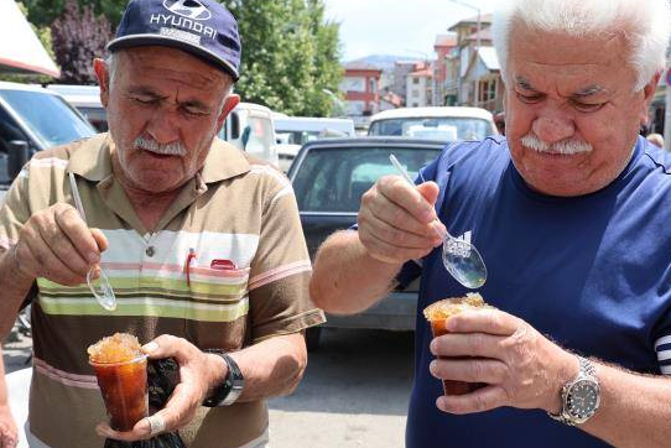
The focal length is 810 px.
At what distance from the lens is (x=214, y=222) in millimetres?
1997

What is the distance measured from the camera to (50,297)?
1.92 metres

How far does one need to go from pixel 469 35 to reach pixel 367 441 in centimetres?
7218

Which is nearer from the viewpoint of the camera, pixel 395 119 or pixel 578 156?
pixel 578 156

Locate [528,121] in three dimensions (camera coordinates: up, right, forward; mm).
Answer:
(220, 416, 1734)

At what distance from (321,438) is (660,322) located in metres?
3.96

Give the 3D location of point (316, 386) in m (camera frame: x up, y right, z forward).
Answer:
(-1.32, -0.15, 6.48)

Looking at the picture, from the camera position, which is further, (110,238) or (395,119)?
(395,119)

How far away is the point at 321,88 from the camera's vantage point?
4464cm

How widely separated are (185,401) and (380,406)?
14.7 feet

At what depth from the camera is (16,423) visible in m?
2.99

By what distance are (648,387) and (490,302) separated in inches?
16.3

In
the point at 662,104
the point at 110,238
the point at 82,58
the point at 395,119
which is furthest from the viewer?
the point at 662,104

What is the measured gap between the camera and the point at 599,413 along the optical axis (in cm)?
144

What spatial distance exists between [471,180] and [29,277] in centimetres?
105

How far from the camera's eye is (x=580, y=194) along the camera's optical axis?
1.77 m

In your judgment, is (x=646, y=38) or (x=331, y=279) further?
(x=331, y=279)

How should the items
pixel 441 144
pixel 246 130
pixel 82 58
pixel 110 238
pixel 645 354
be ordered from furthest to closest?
pixel 82 58 > pixel 246 130 > pixel 441 144 > pixel 110 238 > pixel 645 354

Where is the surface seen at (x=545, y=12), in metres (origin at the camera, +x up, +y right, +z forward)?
(0.43, 0.43, 1.65)

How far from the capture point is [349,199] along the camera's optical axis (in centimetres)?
689

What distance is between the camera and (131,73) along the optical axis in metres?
1.94

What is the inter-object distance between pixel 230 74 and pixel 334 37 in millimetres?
48541

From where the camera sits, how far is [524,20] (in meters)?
1.69
